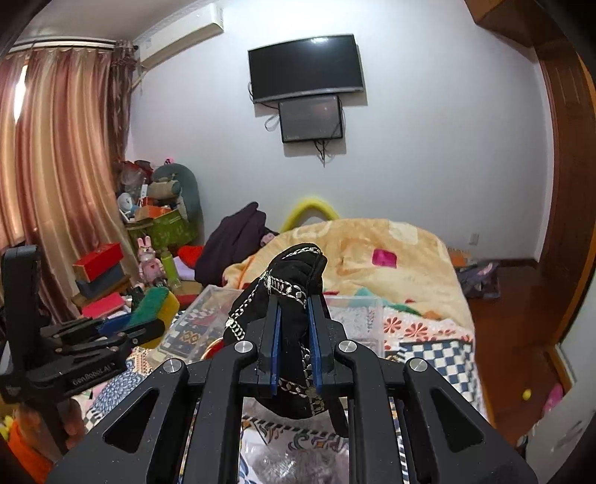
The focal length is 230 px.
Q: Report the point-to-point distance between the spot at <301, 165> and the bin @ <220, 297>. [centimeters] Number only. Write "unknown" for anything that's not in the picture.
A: 132.7
